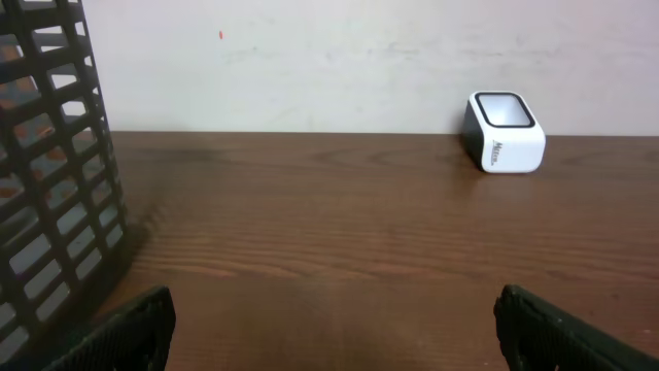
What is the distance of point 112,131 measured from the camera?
0.636m

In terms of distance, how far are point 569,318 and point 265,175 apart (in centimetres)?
44.0

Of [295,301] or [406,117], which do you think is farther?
[406,117]

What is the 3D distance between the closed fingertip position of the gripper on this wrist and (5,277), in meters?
0.208

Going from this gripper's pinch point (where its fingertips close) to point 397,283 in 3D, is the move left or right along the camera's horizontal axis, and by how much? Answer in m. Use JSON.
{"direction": "right", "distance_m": 0.063}

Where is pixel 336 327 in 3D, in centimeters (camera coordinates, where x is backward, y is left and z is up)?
(-27.5, -0.4, -11.6)

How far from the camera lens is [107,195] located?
28.0 centimetres

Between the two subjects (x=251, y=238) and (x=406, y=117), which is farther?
(x=406, y=117)

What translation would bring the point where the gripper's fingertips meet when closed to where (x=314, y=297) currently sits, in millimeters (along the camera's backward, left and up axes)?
(-206, 14, -66)

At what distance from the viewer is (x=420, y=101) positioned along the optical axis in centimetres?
57.9

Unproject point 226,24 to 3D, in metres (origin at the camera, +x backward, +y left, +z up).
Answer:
(-0.525, 0.167, 0.256)

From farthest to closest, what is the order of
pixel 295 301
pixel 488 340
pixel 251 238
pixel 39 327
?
pixel 251 238, pixel 295 301, pixel 488 340, pixel 39 327

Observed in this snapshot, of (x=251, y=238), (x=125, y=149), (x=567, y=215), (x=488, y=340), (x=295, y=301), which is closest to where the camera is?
(x=488, y=340)

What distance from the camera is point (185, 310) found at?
290 millimetres

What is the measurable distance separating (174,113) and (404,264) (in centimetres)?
50.0

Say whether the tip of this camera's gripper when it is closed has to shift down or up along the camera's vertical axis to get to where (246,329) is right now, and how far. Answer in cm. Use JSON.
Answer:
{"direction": "down", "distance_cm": 8.4}

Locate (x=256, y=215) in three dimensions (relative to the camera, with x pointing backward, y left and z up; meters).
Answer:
(-0.404, 0.090, -0.036)

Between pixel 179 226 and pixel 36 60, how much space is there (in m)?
0.226

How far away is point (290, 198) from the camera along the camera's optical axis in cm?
43.3

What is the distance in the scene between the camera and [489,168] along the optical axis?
48.1 cm

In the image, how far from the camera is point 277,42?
1.755ft

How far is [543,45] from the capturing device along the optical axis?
532 millimetres

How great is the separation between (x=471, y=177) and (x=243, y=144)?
0.367 metres

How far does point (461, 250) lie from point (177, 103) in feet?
1.736

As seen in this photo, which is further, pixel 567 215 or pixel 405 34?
pixel 405 34

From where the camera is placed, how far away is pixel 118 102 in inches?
23.80

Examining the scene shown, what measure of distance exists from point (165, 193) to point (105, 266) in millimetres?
155
